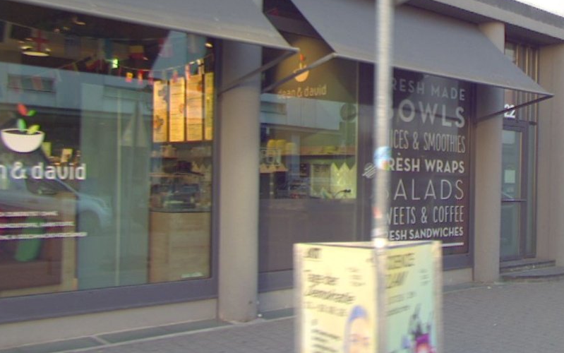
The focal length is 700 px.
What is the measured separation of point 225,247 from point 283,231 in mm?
900

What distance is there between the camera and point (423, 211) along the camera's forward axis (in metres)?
9.79

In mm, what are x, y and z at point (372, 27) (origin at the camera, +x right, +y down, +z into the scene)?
(1081, -1699, 8224)

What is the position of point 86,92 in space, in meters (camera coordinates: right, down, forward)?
(-6.67, -2.79, 25.41)

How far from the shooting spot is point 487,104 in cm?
1029

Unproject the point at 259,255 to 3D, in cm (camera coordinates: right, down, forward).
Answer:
(-22, 83, 771)

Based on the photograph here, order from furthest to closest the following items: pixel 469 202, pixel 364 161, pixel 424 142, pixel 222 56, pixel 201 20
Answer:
1. pixel 469 202
2. pixel 424 142
3. pixel 364 161
4. pixel 222 56
5. pixel 201 20

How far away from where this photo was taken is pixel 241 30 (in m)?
6.33

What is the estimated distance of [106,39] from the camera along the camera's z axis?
26.4 ft

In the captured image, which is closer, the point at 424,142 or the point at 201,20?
the point at 201,20

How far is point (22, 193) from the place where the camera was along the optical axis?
1885 centimetres

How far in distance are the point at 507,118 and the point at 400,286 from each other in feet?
12.1

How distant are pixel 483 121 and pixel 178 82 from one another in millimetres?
4646

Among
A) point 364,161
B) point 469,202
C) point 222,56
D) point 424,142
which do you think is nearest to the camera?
point 222,56

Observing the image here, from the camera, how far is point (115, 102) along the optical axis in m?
26.0

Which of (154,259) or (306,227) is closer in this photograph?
(306,227)

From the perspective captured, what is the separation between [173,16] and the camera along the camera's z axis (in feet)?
19.6

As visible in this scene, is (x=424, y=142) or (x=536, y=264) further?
(x=536, y=264)

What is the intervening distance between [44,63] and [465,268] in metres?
6.31

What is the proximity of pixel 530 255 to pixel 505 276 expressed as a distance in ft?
5.06

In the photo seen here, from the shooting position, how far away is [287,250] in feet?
27.3

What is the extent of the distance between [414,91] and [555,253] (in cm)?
420

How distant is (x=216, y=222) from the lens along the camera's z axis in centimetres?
775
